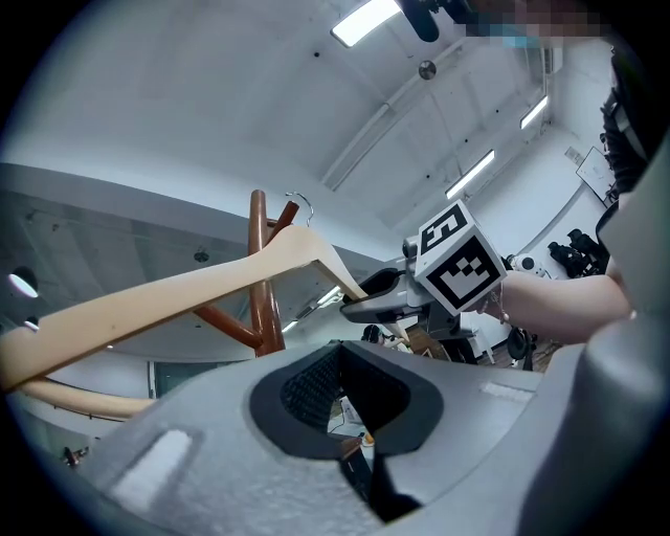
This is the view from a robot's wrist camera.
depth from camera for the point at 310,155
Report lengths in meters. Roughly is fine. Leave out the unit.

1.8

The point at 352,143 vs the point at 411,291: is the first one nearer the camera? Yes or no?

No.

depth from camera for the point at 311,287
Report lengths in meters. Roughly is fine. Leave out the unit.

4.3

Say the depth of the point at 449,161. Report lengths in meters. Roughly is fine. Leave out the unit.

2.1

